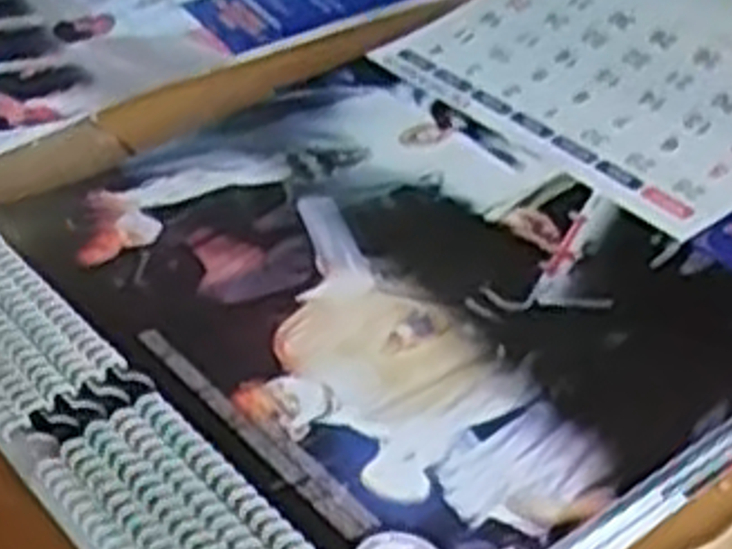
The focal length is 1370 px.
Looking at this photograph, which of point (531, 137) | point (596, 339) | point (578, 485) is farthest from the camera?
point (531, 137)

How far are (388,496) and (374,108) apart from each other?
0.34 m

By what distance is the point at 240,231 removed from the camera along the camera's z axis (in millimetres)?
800

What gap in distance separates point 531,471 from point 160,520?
17.5 centimetres

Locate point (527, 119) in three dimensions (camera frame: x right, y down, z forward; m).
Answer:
(0.103, -0.099, 0.891)

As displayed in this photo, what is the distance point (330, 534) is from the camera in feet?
2.01

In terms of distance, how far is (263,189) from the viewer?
832mm

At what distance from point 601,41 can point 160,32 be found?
1.112 ft

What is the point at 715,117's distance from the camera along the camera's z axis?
2.871 ft

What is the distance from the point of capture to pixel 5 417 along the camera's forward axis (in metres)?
0.66

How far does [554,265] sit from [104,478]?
0.934 feet

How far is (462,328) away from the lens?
73.4cm

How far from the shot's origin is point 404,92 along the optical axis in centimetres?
91.8

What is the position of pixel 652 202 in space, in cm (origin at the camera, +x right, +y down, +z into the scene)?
(16.6, -4.3, 82.2)

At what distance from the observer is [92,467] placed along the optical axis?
0.64m

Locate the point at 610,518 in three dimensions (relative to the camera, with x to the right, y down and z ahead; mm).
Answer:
(110, 111, 650)

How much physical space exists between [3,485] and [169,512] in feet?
0.41

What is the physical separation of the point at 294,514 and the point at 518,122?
36.5 centimetres

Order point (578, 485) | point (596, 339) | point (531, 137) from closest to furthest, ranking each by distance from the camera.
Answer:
point (578, 485)
point (596, 339)
point (531, 137)

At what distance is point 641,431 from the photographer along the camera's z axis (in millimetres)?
675

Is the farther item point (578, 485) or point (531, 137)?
point (531, 137)

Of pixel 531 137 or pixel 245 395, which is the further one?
pixel 531 137
